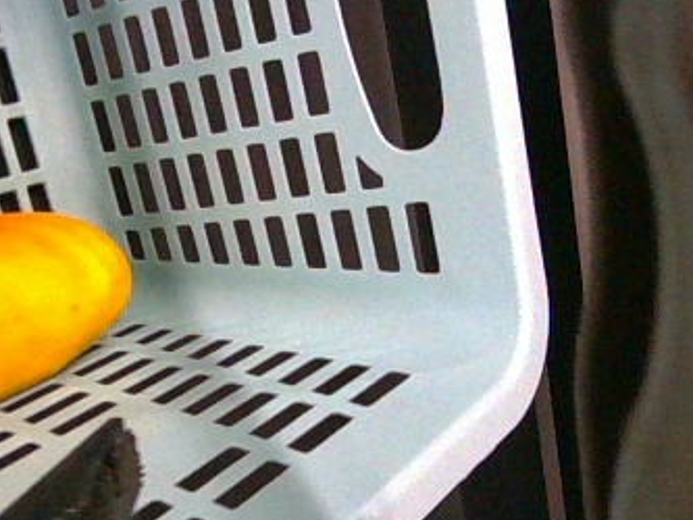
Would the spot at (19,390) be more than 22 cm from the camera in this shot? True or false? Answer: true
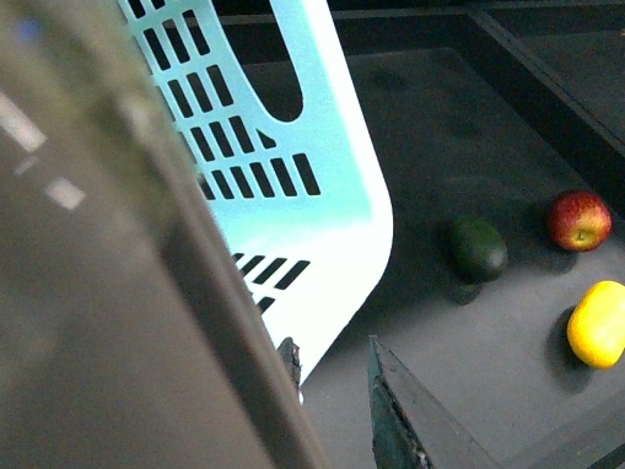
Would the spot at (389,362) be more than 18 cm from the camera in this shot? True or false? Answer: false
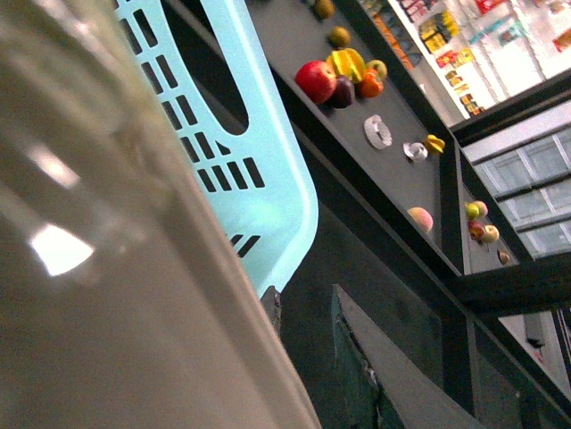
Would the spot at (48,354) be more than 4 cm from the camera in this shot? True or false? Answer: true
